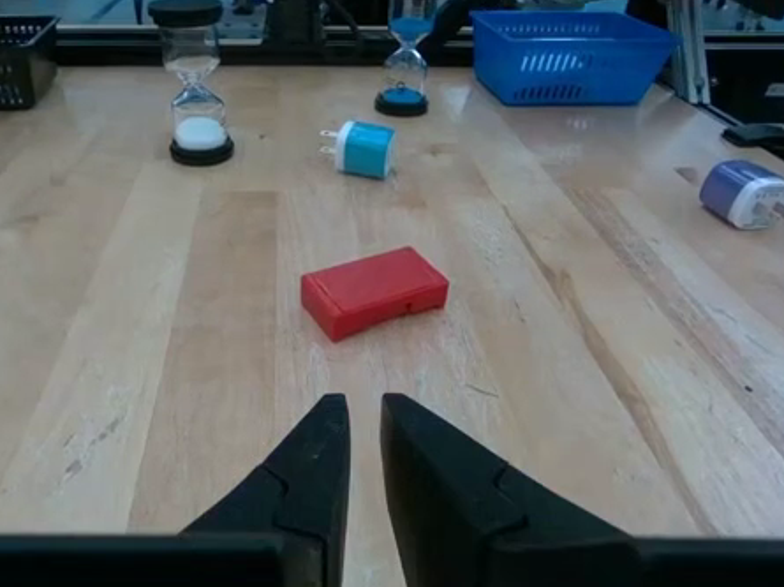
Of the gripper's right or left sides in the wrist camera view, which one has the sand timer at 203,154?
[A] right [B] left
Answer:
[B] left
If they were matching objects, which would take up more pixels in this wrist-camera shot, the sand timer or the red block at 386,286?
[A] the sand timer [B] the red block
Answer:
[B] the red block
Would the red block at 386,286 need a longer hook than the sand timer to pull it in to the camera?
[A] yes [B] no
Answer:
[B] no
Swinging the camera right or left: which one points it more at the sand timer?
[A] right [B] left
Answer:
[B] left
